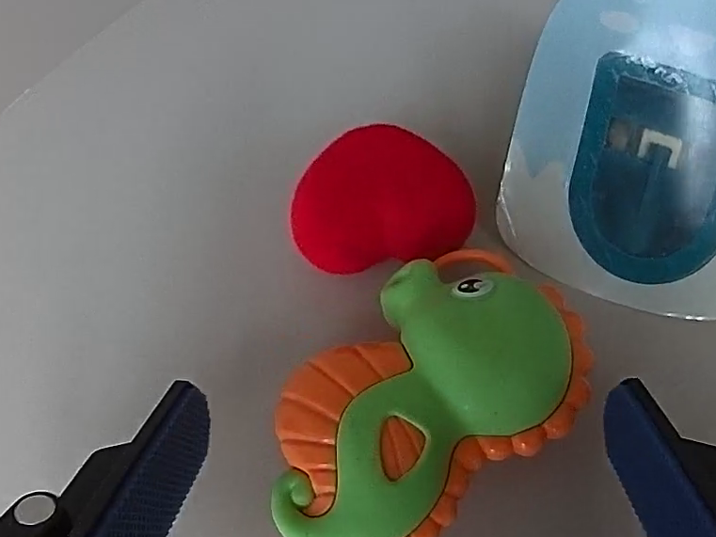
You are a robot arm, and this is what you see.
> Would the light blue bottle-shaped package slide through a gap that the red soft ball only barely fits through?
No.
> When the red soft ball and the light blue bottle-shaped package are slid together sideways, which edge of the red soft ball makes contact, right or left?
Right.
> Reading across the image the way English is read, which one comes later, the light blue bottle-shaped package or the red soft ball?
The light blue bottle-shaped package.
> Which would use up more space in a suitcase: the light blue bottle-shaped package or the red soft ball?
The light blue bottle-shaped package.
